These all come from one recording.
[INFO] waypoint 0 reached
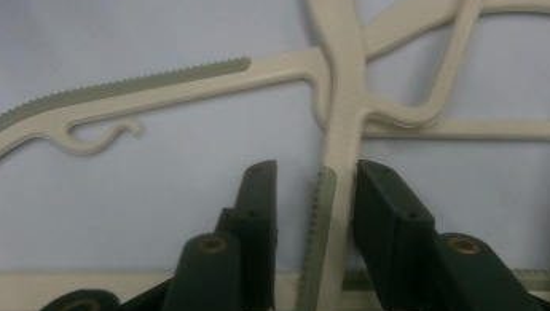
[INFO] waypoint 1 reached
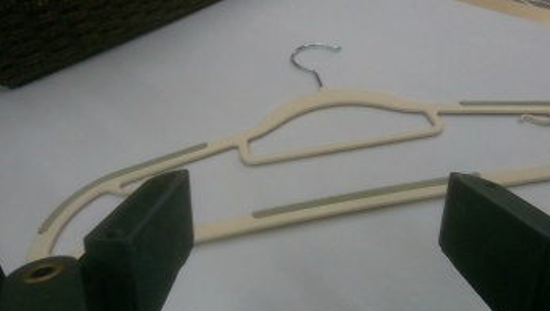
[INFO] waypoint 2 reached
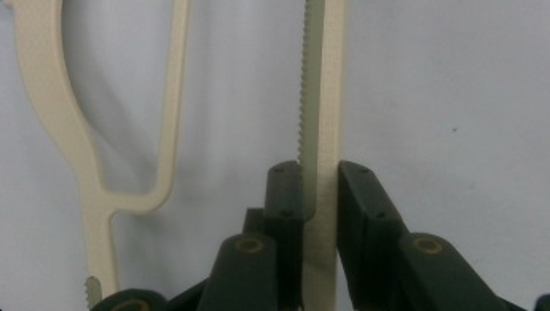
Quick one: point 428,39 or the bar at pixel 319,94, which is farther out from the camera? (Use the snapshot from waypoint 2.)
point 428,39
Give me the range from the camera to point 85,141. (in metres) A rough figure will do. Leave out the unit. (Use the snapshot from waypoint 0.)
0.12
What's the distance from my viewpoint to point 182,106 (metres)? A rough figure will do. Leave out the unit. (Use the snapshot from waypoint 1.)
0.30
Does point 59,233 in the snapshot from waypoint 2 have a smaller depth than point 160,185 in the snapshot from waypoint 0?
No
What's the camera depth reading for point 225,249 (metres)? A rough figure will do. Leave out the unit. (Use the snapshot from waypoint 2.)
0.07
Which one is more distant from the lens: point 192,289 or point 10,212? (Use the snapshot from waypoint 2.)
point 10,212
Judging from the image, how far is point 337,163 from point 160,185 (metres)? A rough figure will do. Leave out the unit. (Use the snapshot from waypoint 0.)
0.06
